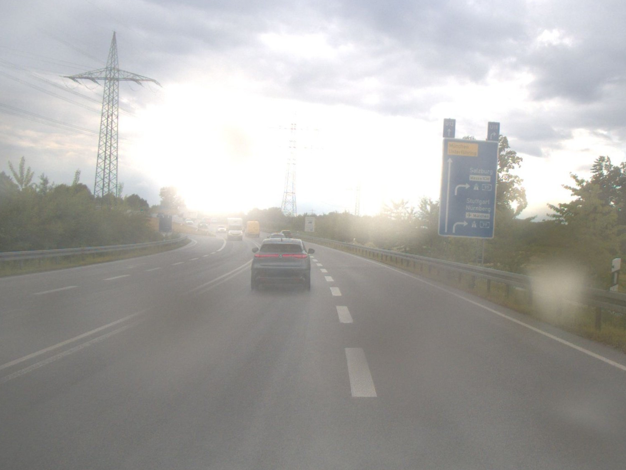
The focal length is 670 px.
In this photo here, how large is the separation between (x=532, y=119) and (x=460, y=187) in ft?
15.4

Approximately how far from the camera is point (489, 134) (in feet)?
108

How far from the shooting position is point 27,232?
3718 cm

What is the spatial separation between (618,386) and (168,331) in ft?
23.9

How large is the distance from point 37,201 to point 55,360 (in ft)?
124

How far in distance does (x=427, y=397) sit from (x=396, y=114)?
27.6 metres

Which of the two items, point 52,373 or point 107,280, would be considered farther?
point 107,280

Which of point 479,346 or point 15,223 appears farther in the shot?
point 15,223

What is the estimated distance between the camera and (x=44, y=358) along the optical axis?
8.75m

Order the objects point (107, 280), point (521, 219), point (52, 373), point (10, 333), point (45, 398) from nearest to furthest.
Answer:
point (45, 398) → point (52, 373) → point (10, 333) → point (107, 280) → point (521, 219)

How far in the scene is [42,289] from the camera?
64.9 feet

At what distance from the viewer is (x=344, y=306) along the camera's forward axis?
15.5m

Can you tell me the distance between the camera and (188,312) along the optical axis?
1413 centimetres

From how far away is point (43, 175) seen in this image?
51.6m

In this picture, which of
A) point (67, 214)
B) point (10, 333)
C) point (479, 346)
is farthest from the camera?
point (67, 214)

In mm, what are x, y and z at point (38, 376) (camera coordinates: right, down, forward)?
(-2974, 1468, 7494)

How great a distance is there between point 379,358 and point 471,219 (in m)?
25.2

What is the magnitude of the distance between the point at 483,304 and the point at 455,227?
1703 cm

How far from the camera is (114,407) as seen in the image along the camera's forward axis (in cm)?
625

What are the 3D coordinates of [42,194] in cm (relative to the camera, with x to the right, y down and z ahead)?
(-1826, -258, 4669)

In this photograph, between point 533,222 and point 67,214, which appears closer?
point 533,222

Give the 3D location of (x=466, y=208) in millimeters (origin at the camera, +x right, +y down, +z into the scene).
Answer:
(7599, -1253, 32868)

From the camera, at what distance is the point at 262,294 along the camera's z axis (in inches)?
737
